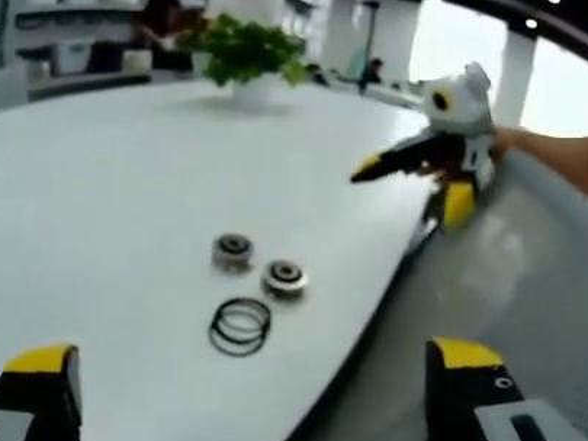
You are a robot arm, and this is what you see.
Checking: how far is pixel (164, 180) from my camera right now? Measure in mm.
Looks like 424 millimetres.

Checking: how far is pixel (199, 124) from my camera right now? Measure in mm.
Looks like 708 millimetres.

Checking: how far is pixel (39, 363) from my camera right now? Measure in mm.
Looks like 68 millimetres.

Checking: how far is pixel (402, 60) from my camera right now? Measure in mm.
Looks like 4489 millimetres.

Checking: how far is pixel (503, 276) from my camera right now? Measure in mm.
Looks like 220 millimetres.

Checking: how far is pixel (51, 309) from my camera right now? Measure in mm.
Looks like 193 millimetres.

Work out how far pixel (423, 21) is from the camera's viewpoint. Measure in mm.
4062 millimetres or so.

